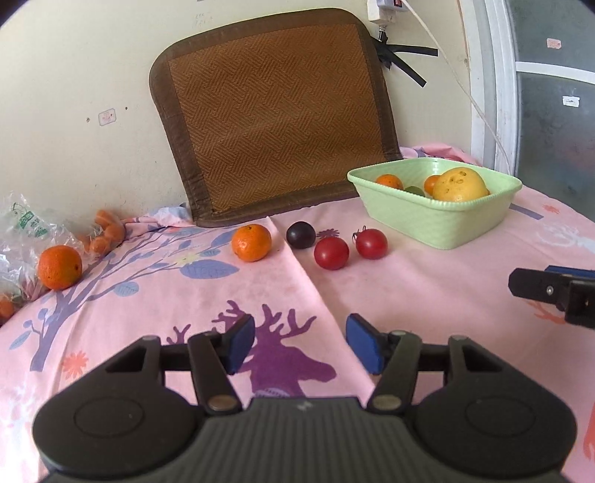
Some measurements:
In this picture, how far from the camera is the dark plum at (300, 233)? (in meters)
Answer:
The camera is 0.275 meters from the dark plum at (300, 233).
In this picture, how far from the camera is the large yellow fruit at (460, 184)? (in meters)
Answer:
The camera is 0.247 meters from the large yellow fruit at (460, 184).
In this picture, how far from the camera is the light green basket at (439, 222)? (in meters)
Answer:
The camera is 0.224 meters from the light green basket at (439, 222).
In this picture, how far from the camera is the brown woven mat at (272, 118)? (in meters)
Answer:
The camera is 0.412 meters from the brown woven mat at (272, 118).
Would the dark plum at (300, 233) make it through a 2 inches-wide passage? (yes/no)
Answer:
yes
